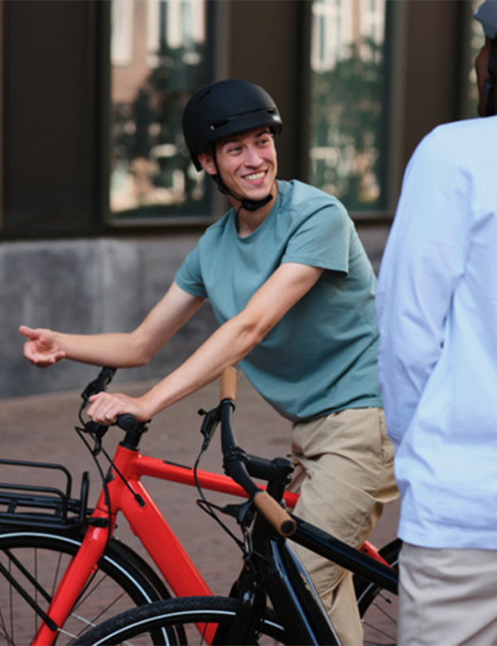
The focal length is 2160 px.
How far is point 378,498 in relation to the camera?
5605 millimetres

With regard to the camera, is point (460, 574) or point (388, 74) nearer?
point (460, 574)

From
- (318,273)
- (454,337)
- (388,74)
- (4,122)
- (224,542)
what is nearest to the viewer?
(454,337)

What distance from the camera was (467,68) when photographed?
20.1 metres

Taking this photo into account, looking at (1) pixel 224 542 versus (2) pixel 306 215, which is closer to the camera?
(2) pixel 306 215

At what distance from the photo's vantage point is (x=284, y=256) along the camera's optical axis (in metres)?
5.36

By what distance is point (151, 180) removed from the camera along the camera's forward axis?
16.9m

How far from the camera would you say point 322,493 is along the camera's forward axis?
5448 mm

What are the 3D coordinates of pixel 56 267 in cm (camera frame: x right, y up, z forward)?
(-135, 39, 1526)

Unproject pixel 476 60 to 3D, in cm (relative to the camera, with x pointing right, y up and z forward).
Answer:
(43, 50, 407)

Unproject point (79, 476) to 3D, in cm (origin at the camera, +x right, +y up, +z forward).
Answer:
(-89, -81, 1139)

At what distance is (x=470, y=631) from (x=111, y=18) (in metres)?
12.3

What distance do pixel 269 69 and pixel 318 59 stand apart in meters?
1.02

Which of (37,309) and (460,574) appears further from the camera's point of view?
(37,309)

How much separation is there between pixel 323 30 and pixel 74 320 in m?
4.30

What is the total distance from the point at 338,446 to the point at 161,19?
11418 millimetres

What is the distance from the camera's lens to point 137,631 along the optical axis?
13.8 feet

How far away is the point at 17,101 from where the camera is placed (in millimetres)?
14920

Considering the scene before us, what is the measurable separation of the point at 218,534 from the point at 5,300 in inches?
208

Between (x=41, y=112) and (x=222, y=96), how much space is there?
9.63 metres

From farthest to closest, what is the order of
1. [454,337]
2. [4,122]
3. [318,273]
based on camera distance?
[4,122] > [318,273] > [454,337]

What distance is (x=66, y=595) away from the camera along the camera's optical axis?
5.29m

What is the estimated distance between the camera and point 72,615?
18.0 feet
